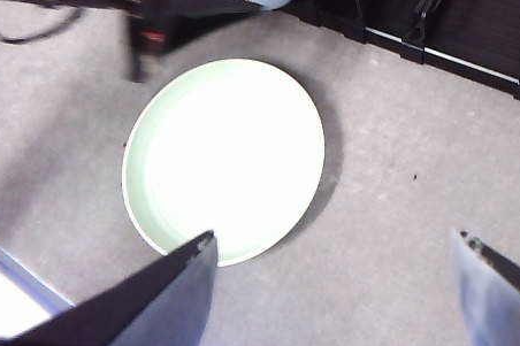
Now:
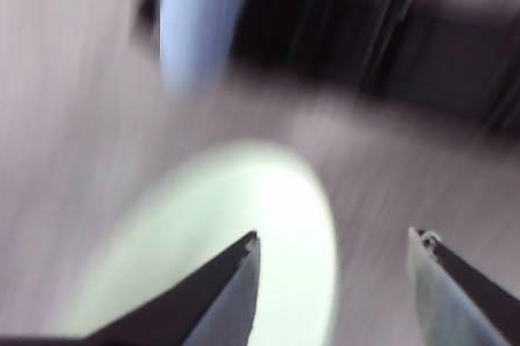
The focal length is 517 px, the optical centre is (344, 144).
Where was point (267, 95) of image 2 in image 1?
[316, 37]
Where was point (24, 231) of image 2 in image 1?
[64, 134]
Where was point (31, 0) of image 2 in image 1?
out of view
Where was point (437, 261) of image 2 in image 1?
on the gripper
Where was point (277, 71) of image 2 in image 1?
[332, 14]
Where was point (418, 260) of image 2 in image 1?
on the gripper
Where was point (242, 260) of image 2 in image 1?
on the gripper
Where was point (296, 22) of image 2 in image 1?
out of view
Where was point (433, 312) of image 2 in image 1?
on the gripper
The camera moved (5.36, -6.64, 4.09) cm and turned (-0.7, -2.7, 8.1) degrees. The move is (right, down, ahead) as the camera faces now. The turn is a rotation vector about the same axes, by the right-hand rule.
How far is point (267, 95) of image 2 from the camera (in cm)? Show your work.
Match in image 1: (316, 37)
Lens distortion: small
With the camera's turn undone = (316, 37) rotated by (0.7, 2.7, -8.1) degrees = (325, 34)
Parallax in y = 34 - 95 = -61 px
Pixels from centre = 34 - 144 = -110 px
Depth = (focal length * move down - pixels from centre * move ahead) / parallax = (517 * (-6.64) - (-110) * 4.09) / (-61) = (-3432.88 - (-449.9)) / (-61) = -2982.98 / (-61) = 48.9 cm
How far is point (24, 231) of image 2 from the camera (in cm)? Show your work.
Match in image 1: (64, 134)
Lens distortion: small
With the camera's turn undone = (64, 134) rotated by (0.7, 2.7, -8.1) degrees = (96, 165)
Parallax in x = 96 - 24 = 72 px
Pixels from centre = 96 - 344 = -248 px
Depth = (focal length * move right - pixels from centre * move ahead) / parallax = (517 * 5.36 - (-248) * 4.09) / 72 = (2771.12 - (-1014.32)) / 72 = 3785.44 / 72 = 52.6 cm
